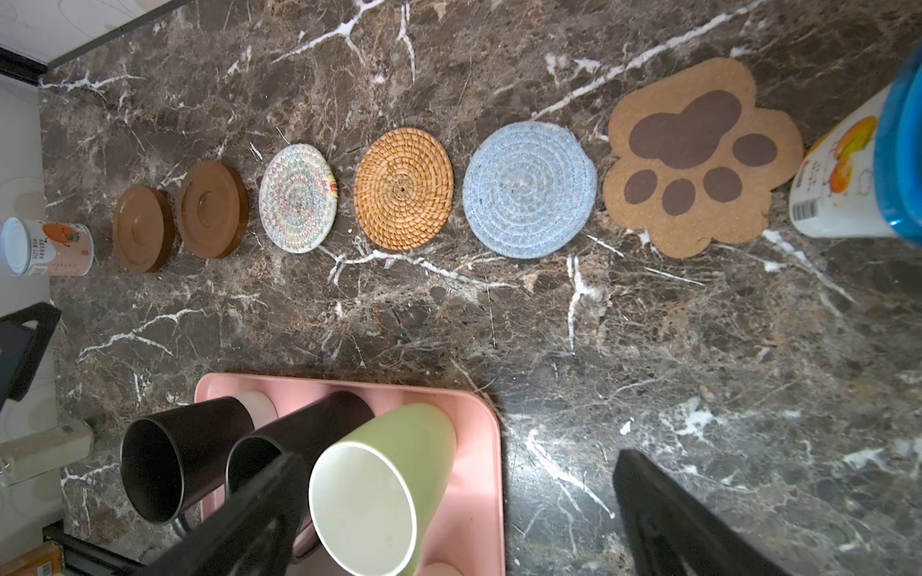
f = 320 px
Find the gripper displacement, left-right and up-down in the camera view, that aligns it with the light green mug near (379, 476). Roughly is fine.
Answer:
6cm left, then 16cm down
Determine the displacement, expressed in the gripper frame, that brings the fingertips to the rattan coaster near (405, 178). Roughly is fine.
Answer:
5cm left, then 3cm up, then 25cm forward
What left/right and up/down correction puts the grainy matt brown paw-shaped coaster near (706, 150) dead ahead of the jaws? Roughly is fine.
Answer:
17cm right, then 6cm up
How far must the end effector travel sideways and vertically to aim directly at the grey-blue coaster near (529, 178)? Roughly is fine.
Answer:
6cm right, then 4cm up
